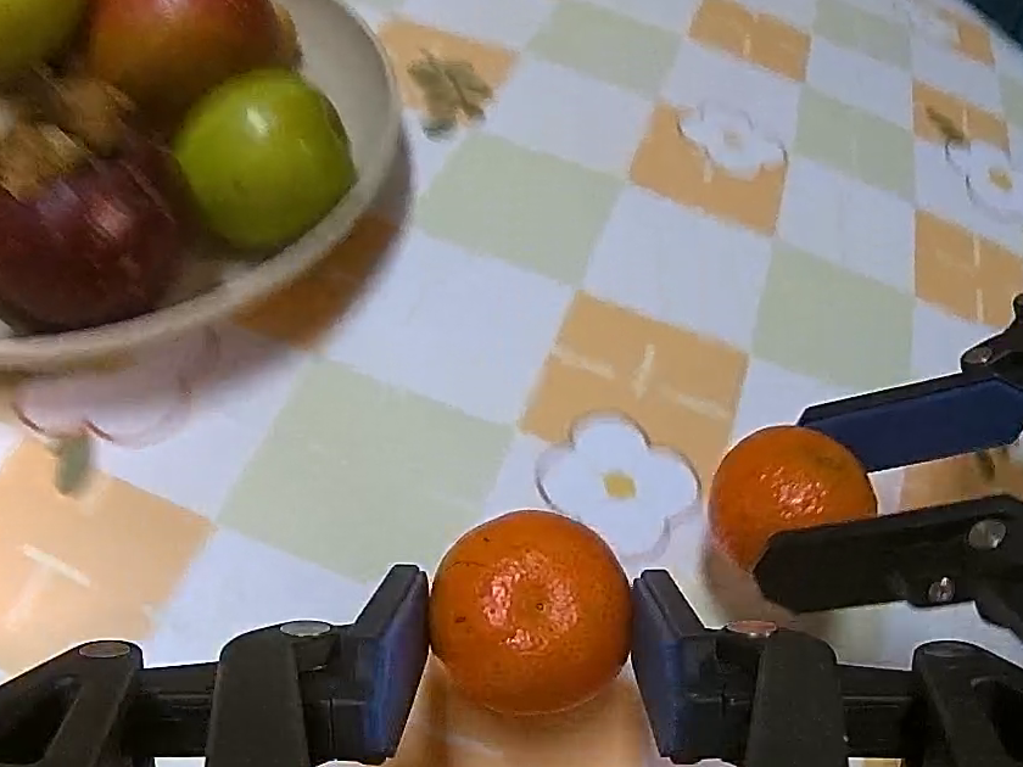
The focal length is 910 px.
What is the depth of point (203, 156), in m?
0.22
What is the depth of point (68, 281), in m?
0.18
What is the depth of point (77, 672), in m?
0.09
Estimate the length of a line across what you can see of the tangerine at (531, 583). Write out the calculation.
Physical size: about 3.7 cm
Edge pixels: (531, 509), (531, 717)
Apparent size = 717 - 509 = 208 px
